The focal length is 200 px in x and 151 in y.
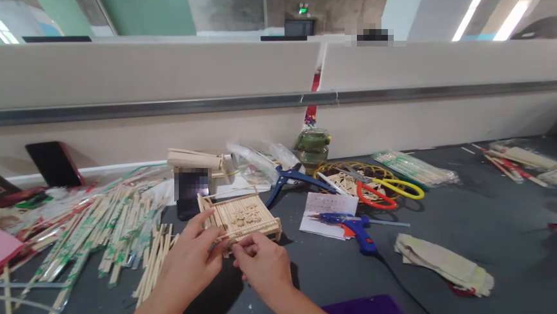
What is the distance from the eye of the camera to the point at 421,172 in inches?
23.51

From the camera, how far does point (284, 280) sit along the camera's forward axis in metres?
0.238

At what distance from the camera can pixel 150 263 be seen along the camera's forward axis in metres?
0.322

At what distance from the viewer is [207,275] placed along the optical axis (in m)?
0.228

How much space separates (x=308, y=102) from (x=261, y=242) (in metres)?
0.441

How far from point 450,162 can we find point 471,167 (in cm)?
5.8

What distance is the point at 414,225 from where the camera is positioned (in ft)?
1.356

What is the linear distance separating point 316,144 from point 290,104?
0.147 metres

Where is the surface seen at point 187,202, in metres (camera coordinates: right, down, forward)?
(-0.214, 0.144, 0.465)

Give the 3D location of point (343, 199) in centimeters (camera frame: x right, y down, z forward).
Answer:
(13.8, 12.1, 42.1)

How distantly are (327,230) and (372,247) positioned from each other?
90 mm

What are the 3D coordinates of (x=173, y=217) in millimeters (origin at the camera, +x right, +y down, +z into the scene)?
(-241, 185, 444)

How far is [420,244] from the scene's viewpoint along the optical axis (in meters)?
0.331

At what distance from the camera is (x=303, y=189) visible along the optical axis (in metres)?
0.548

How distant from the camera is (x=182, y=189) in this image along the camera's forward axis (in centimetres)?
47.3

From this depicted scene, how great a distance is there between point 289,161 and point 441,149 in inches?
25.78

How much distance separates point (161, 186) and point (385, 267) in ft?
1.962

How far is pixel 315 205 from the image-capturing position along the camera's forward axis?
0.443 metres
